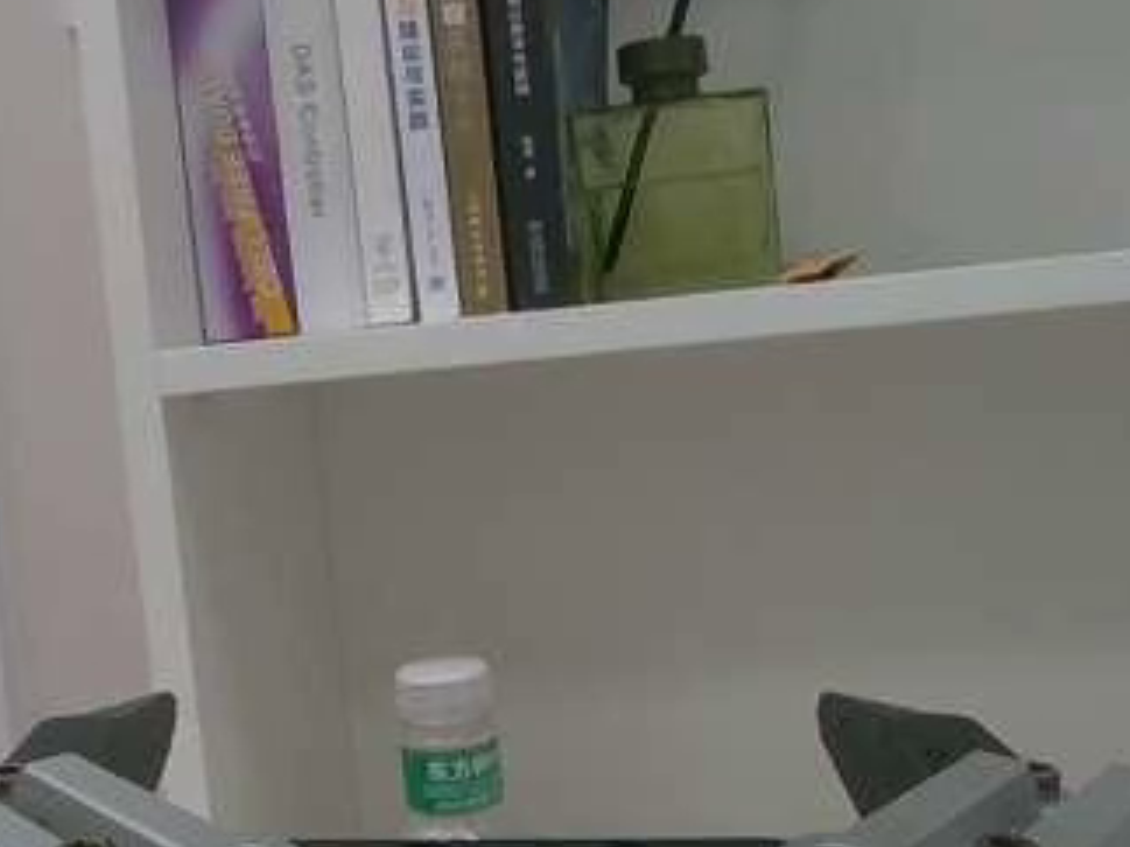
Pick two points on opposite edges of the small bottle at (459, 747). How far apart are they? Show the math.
Real span ≈ 3.8 cm
Edge pixels: (404, 752), (498, 744)
Span in the image = sqrt((498 - 404)^2 + (752 - 744)^2) = 94 px
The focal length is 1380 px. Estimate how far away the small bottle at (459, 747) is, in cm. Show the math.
Distance = focal length * real span / span in the image = 1380 * 3.8 / 94 = 55.8 cm
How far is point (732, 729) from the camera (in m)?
0.756
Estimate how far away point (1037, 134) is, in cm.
70.7
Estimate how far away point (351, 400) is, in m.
0.774
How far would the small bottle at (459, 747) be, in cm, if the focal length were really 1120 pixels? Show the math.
Distance = focal length * real span / span in the image = 1120 * 3.8 / 94 = 45.3 cm
